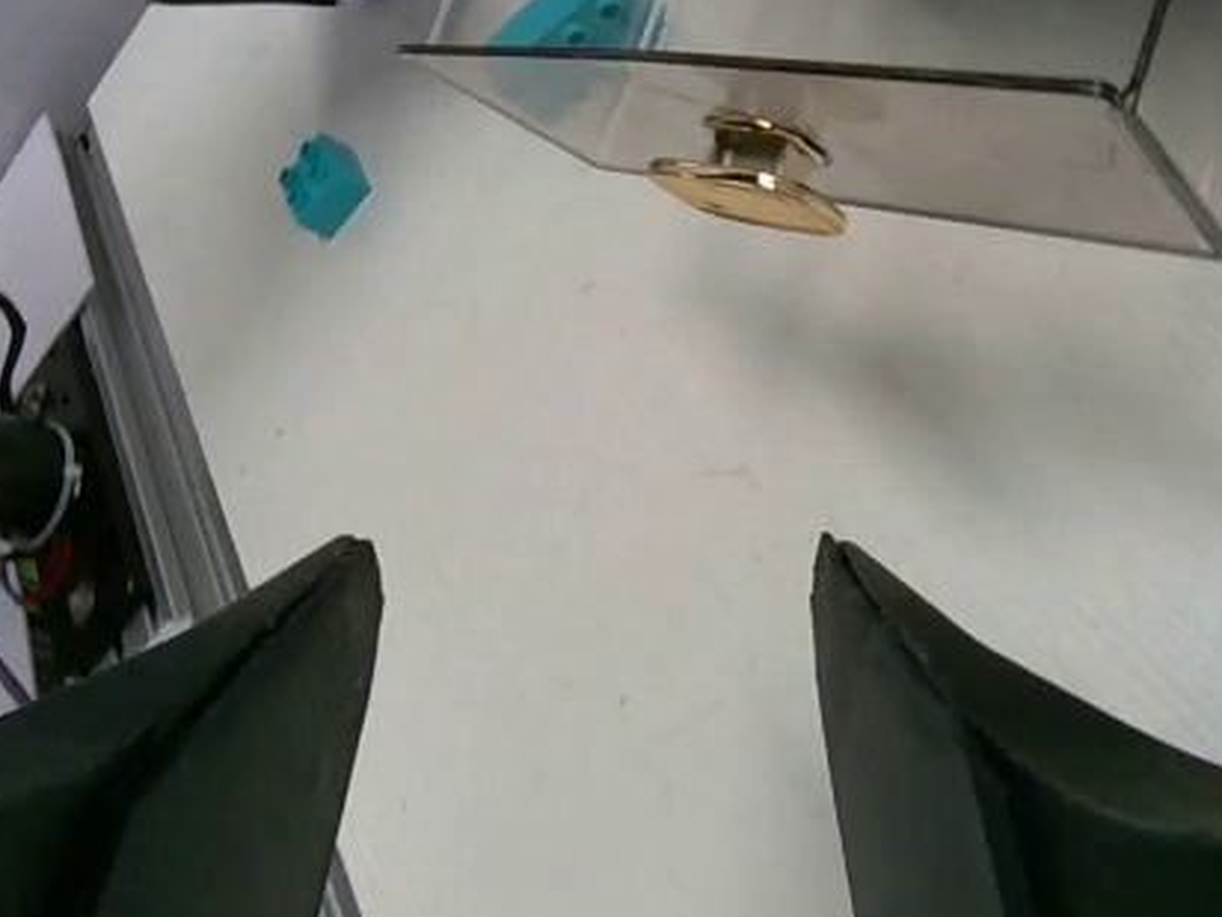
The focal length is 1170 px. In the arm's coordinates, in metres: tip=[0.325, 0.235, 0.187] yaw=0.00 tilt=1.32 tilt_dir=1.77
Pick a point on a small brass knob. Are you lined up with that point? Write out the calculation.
Small brass knob: at (751, 179)
Going straight down, the gripper lands at: (1052, 708)
Offset right in the picture ~ -0.002 m
Offset up in the picture ~ 0.082 m
Picture right, in the arm's axes = (cos(yaw), sin(yaw)) = (cos(0.00), sin(0.00)) = (1.000, 0.000)
Picture up, in the arm's axes = (-sin(yaw), cos(yaw)) = (0.000, 1.000)
Move = offset right * picture right + offset up * picture up = -0.002 * (1.000, 0.000) + 0.082 * (0.000, 1.000) = (-0.002, 0.082) m
Target = tip + move = (0.325, 0.235) + (-0.002, 0.082) = (0.323, 0.317) m
Distance to move = sqrt((-0.002)**2 + 0.082**2) = 0.082 m
Lined up (within 0.02 m)? 0.082 >= 0.02, so no
